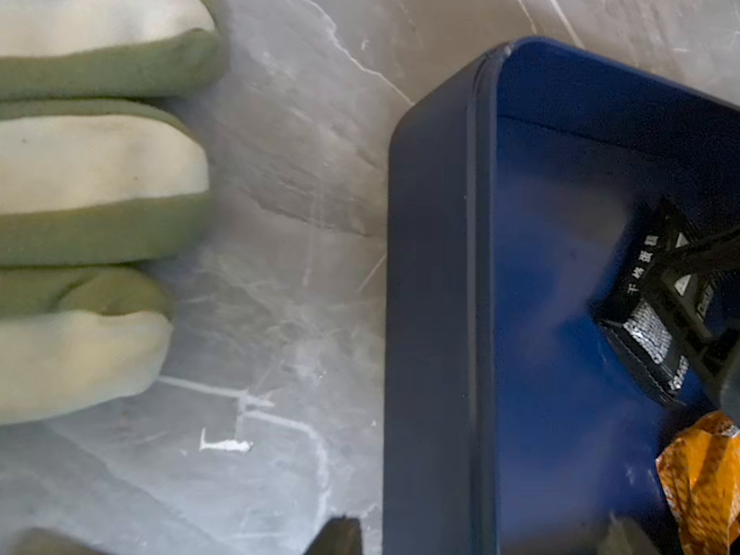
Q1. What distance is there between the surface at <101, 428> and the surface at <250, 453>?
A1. 3.7 cm

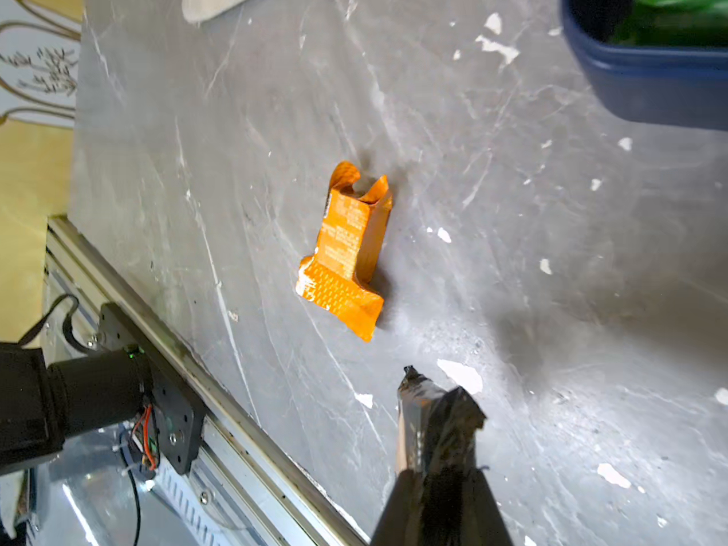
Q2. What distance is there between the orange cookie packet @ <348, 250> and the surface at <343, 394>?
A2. 8.9 cm

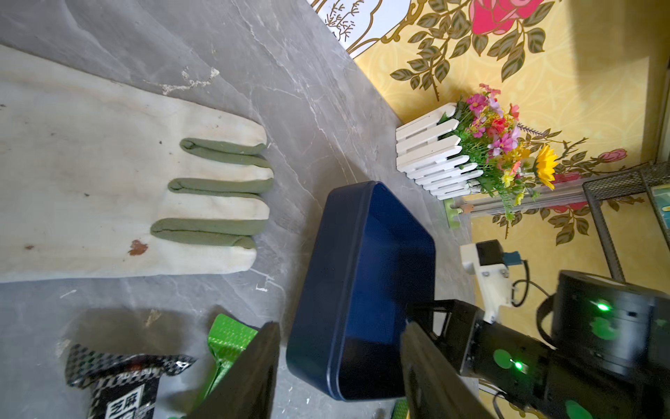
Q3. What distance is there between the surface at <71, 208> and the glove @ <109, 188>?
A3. 2.1 cm

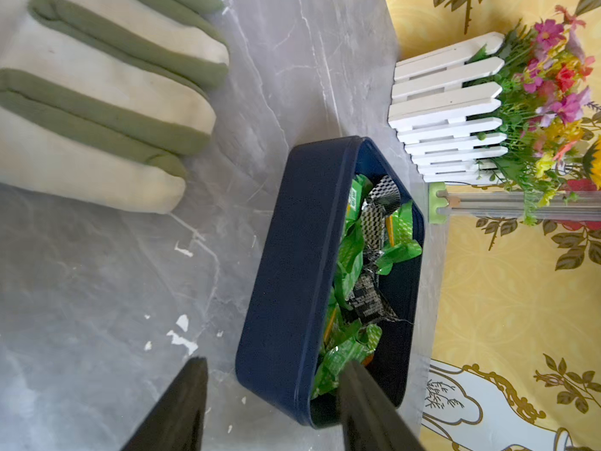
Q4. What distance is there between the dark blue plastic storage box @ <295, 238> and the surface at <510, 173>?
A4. 36.8 cm

